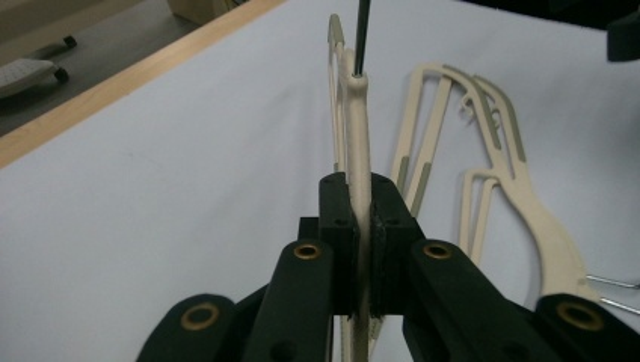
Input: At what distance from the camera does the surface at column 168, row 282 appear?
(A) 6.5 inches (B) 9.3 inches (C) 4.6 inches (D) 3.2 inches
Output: B
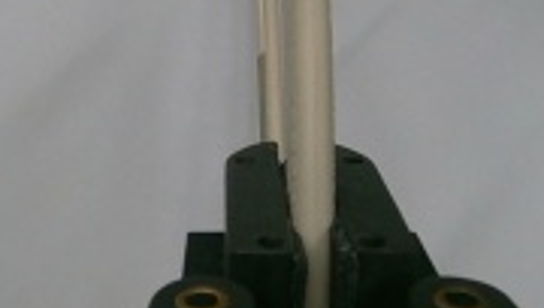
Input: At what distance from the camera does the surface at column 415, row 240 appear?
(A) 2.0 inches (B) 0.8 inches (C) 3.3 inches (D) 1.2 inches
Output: C
